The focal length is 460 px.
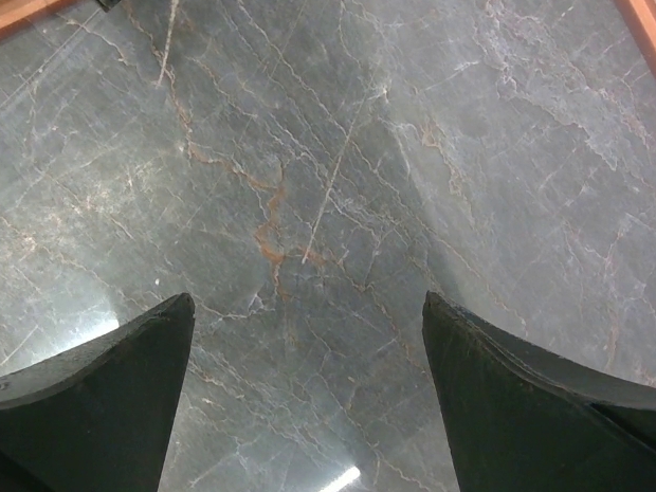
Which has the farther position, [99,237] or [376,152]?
[376,152]

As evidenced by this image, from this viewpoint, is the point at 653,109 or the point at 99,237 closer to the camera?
the point at 99,237

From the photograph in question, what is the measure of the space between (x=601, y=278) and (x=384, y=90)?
5.16 inches

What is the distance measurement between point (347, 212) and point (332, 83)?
5.4 cm

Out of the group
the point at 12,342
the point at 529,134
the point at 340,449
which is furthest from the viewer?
the point at 529,134

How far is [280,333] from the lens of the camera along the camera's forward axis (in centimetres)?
18.3

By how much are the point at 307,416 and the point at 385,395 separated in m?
0.03

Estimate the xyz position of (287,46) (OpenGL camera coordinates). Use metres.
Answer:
(-0.017, 0.082, -0.186)

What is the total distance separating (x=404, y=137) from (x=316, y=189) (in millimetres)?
44

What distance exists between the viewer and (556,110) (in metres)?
0.21

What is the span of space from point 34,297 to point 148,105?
3.32 inches

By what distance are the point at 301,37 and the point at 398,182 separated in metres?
0.07

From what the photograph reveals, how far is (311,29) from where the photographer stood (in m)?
0.19

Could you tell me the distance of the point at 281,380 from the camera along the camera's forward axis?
0.18m

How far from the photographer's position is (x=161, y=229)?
0.572ft

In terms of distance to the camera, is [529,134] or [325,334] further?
[529,134]

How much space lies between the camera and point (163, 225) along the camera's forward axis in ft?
0.57

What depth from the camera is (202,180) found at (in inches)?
7.01

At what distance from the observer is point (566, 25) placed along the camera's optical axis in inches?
8.37

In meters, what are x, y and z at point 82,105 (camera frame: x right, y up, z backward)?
(-0.093, 0.053, -0.169)

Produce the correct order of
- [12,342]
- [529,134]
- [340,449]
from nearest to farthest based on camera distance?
[12,342] → [340,449] → [529,134]

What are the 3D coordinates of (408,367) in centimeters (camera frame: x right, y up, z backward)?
(3.4, -5.1, -19.3)

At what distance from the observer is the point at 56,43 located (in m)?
0.17
